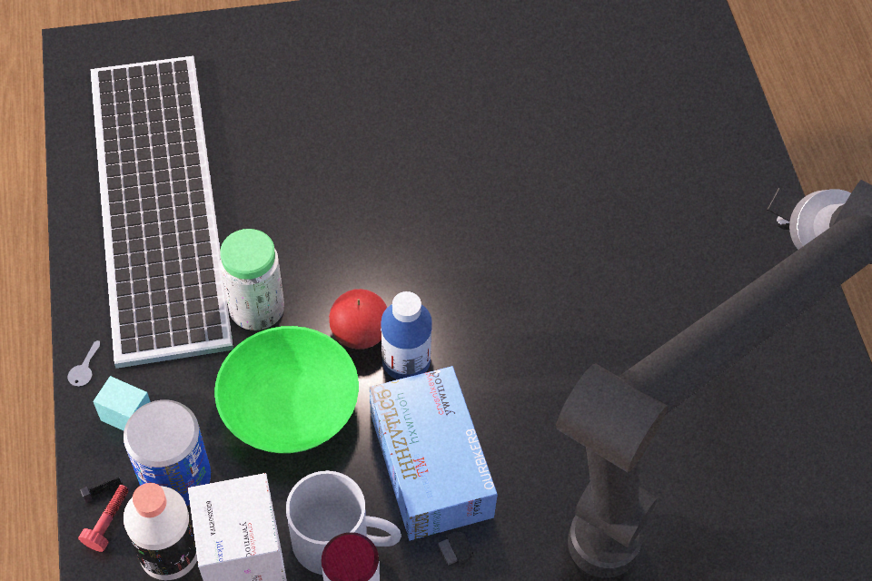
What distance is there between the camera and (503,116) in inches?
67.25

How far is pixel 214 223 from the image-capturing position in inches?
62.74

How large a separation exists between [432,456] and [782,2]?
69.52 inches

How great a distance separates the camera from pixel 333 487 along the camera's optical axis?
4.523 feet

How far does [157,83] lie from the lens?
5.584 ft

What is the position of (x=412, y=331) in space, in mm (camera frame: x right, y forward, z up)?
(-24, 1428, -43)

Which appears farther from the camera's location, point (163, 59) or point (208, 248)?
point (163, 59)

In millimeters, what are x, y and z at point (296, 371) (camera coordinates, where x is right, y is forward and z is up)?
(-154, 1501, -90)

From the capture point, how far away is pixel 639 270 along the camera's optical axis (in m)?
1.588

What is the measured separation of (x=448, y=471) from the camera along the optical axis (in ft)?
4.522

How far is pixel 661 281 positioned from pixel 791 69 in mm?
1287

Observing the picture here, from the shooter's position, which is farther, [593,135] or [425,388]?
[593,135]

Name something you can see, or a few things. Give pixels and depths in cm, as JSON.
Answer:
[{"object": "jar", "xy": [252, 279], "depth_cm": 144.6}, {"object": "keyboard", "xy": [158, 214], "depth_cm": 159.8}]

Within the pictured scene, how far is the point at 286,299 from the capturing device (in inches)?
61.27

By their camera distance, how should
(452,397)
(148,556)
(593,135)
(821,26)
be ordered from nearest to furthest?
(148,556)
(452,397)
(593,135)
(821,26)

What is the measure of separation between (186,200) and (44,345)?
2.762ft

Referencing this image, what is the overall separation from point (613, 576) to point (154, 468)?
47.3 centimetres

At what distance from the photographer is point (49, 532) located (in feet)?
7.056
